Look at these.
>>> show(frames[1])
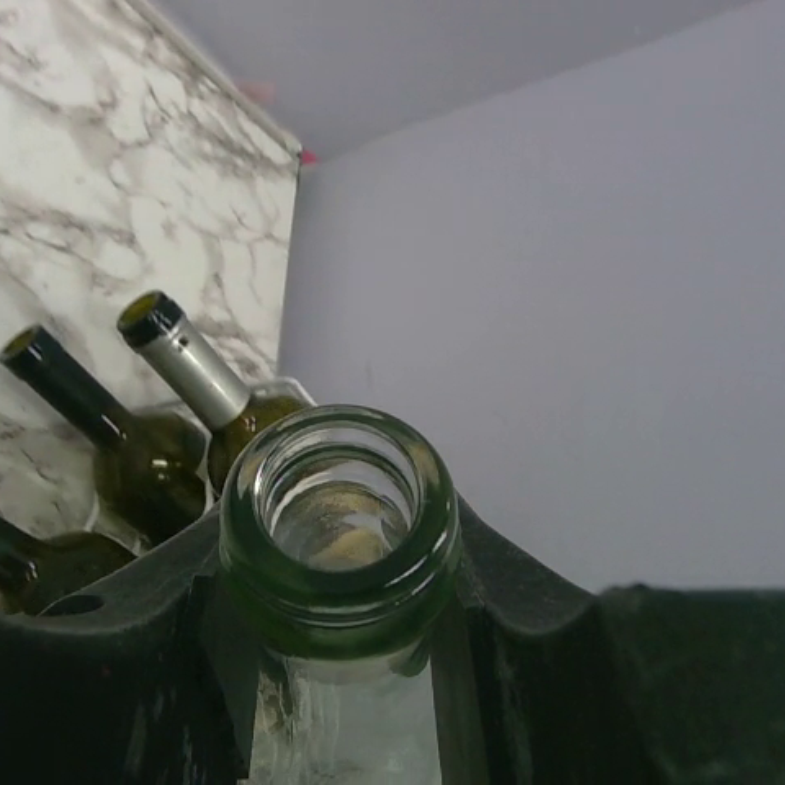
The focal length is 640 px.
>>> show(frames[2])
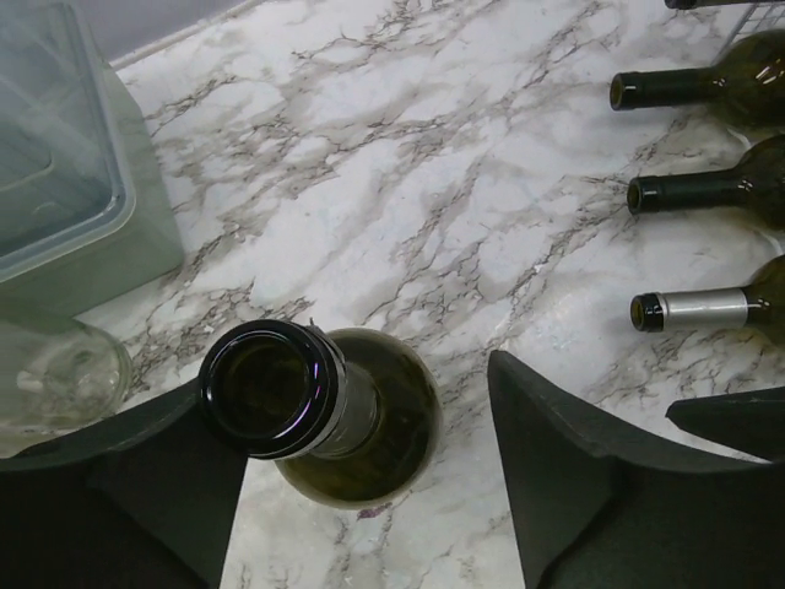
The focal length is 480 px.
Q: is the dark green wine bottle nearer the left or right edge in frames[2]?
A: Right
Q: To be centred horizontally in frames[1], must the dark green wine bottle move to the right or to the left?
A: Right
